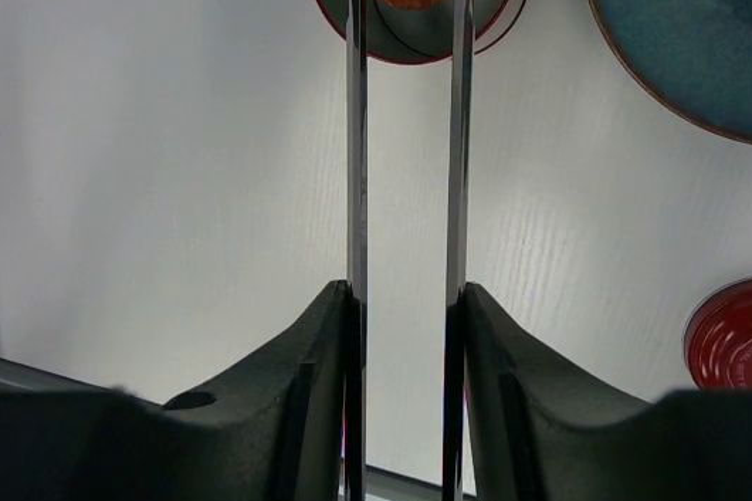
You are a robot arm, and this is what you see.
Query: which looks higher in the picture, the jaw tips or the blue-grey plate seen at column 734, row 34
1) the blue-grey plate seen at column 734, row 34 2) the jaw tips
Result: 1) the blue-grey plate seen at column 734, row 34
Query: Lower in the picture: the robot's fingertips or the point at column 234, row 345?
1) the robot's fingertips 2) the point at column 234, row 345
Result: 2) the point at column 234, row 345
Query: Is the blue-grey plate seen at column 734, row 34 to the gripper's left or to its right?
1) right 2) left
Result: 1) right
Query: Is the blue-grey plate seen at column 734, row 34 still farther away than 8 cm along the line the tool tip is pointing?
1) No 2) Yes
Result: 2) Yes
